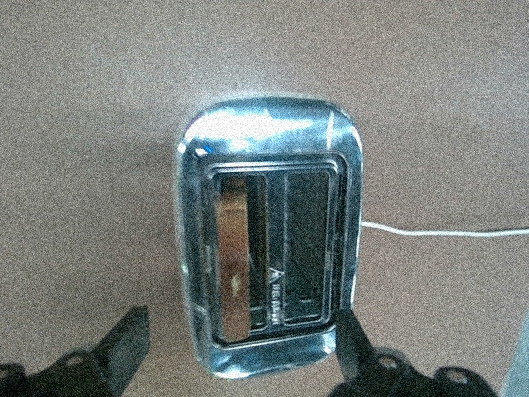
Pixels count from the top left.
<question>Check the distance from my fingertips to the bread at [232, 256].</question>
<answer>About 6.4 cm.</answer>
